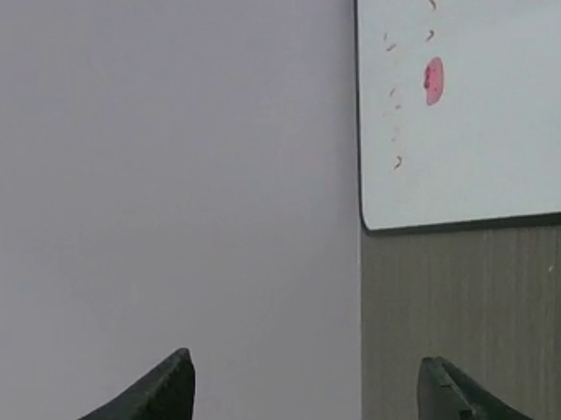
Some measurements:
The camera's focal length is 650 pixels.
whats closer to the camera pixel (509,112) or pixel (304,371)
pixel (509,112)

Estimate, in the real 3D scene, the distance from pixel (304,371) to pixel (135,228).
18.3cm

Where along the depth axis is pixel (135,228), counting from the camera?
51.3cm

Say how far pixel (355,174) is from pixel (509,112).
23.8cm

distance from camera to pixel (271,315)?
53.7cm

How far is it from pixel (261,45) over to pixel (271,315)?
22.2cm

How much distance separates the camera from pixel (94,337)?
50.2cm

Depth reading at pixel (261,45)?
54.4cm

